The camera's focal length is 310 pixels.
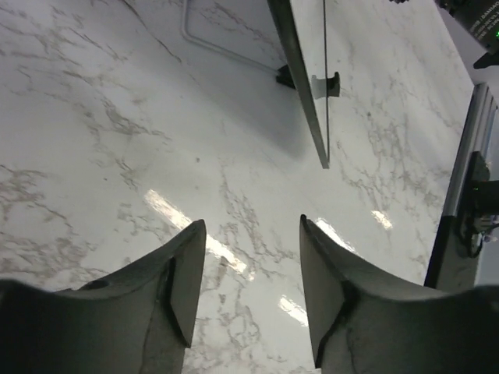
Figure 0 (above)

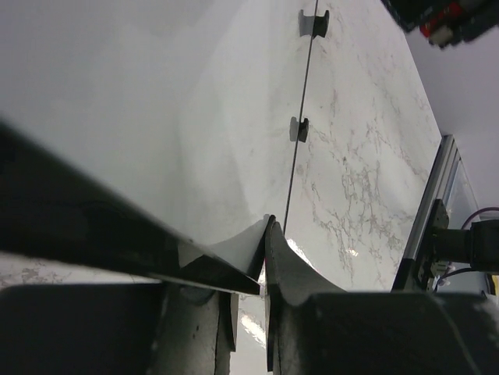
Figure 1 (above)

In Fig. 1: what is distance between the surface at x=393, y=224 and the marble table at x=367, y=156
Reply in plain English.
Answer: Straight-line distance, the surface at x=393, y=224 to the marble table at x=367, y=156: 5 inches.
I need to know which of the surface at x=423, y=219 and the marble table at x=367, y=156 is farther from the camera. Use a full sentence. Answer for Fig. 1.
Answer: Of the surface at x=423, y=219 and the marble table at x=367, y=156, the one sitting further away is the surface at x=423, y=219.
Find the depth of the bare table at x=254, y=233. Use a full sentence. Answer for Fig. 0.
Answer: The camera is separated from the bare table at x=254, y=233 by 11 inches.
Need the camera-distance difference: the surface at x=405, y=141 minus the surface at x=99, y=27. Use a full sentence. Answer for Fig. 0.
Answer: With the surface at x=99, y=27 set to zero depth, the surface at x=405, y=141 sits at 9 inches.
